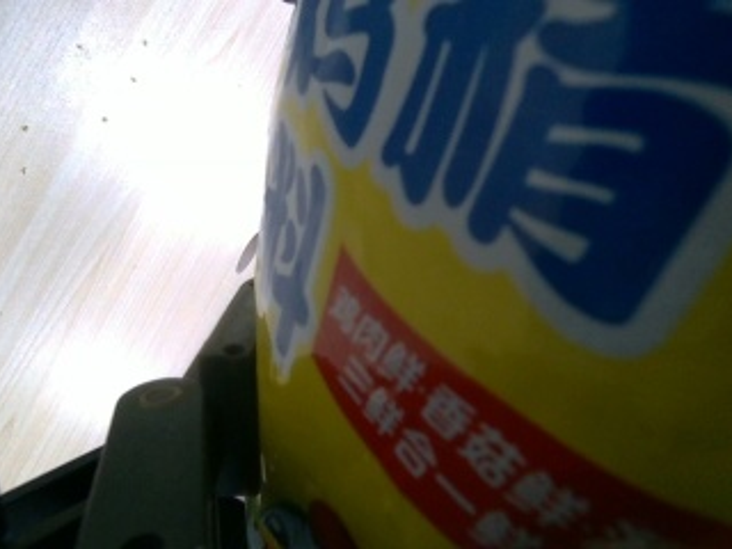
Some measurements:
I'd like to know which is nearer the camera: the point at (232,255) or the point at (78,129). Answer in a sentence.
Comparing the point at (232,255) and the point at (78,129), the smaller distance from the camera belongs to the point at (78,129).
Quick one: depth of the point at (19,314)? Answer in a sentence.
From the lens, the point at (19,314) is about 21.5 centimetres away.
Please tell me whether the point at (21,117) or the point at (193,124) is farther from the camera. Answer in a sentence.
Of the point at (21,117) and the point at (193,124), the one with the larger depth is the point at (193,124).
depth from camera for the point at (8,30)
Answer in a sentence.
The range from the camera to the point at (8,30) is 14.1 centimetres.
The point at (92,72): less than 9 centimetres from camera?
No.
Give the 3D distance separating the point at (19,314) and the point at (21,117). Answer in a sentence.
The segment joining the point at (19,314) and the point at (21,117) has a length of 9.7 centimetres.
